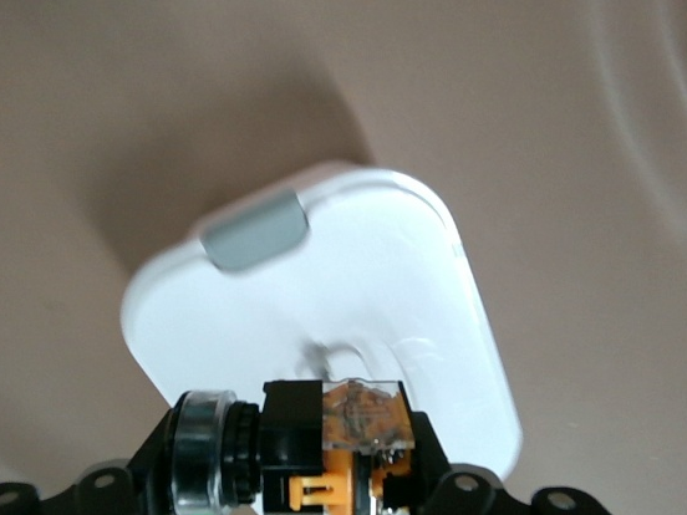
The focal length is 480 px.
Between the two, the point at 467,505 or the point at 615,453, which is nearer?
the point at 467,505

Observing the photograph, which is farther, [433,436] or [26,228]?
[26,228]

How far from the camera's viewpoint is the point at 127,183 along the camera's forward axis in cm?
42.2

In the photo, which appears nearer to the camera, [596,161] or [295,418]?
[295,418]

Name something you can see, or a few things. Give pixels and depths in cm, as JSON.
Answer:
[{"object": "orange switch", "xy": [349, 459], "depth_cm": 11.7}]

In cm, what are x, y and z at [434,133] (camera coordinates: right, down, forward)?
(8.4, -11.4, 44.8)

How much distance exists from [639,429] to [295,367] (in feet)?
1.861

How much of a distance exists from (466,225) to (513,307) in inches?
4.83

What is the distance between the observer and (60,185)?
1.355 ft

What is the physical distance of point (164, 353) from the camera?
0.325m

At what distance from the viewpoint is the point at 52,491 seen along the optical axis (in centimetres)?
55.3

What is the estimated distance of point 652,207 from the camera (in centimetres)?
51.8

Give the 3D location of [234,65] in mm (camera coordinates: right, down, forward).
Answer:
(-90, -159, 396)

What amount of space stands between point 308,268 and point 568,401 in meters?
0.474

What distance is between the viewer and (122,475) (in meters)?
0.111

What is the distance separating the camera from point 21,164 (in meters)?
0.400

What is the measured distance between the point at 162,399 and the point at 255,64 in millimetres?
364

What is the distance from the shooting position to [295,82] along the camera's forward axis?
0.410m
